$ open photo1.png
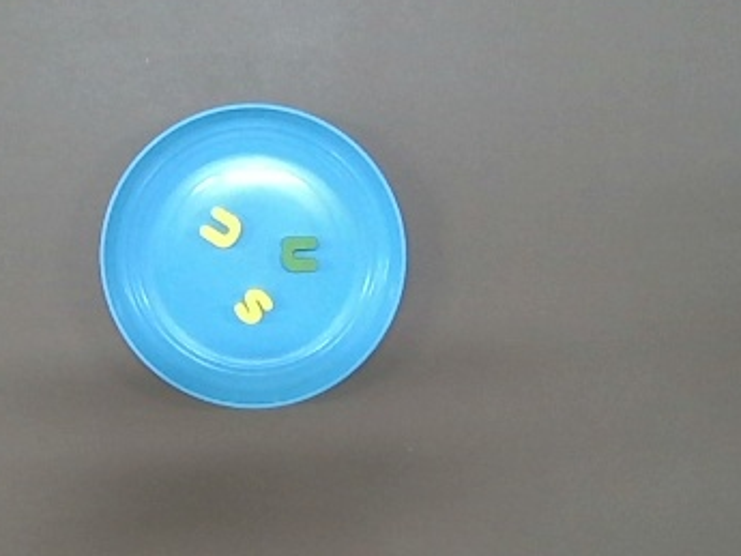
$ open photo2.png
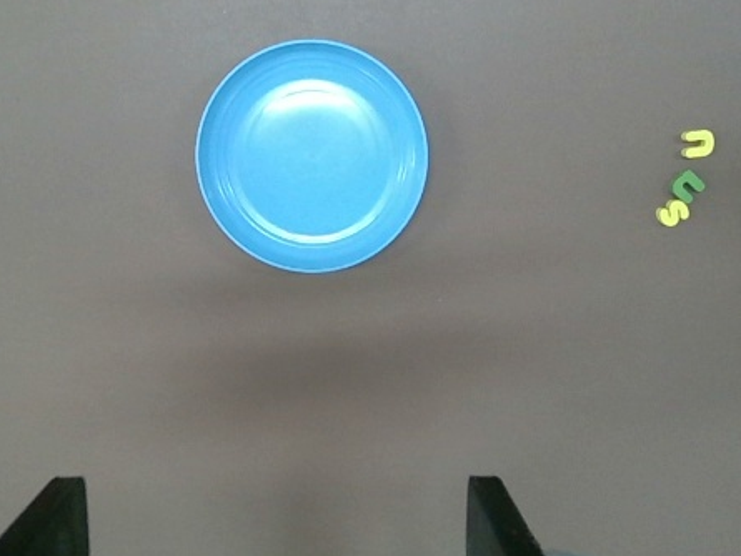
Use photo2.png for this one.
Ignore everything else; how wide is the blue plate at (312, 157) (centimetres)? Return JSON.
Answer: {"answer_cm": 20.0}
